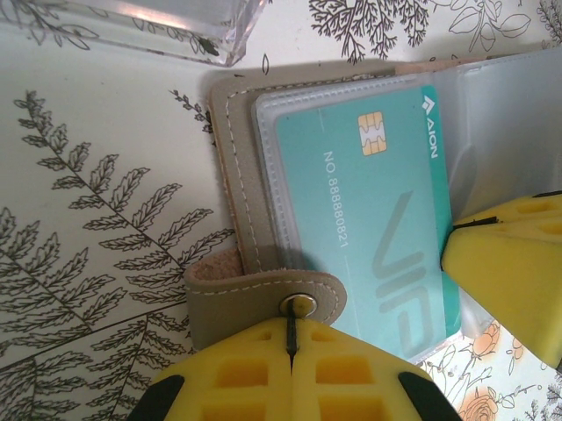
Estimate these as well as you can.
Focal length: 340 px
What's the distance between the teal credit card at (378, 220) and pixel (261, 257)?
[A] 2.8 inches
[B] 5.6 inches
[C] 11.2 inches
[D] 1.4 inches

D

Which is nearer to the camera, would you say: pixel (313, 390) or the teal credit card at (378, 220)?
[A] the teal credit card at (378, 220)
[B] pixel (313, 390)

B

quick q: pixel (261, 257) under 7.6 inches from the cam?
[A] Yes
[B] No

A

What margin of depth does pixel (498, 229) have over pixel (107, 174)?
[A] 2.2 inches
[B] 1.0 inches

B

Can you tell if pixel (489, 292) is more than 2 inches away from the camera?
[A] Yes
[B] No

A

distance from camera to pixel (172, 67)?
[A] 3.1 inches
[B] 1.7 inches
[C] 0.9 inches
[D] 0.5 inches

A

